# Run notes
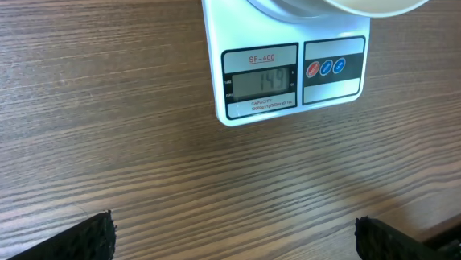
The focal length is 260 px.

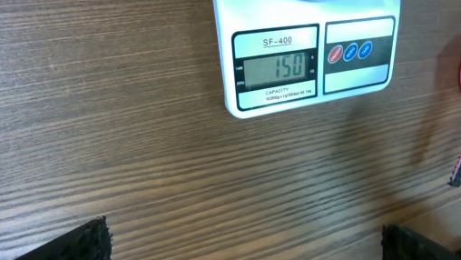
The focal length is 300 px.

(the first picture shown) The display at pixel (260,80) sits 21 centimetres from the camera.
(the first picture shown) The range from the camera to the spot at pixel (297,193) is 28 centimetres.
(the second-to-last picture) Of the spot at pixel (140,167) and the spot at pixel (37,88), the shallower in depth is the spot at pixel (37,88).
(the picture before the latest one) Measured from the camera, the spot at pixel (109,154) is 21 centimetres away.
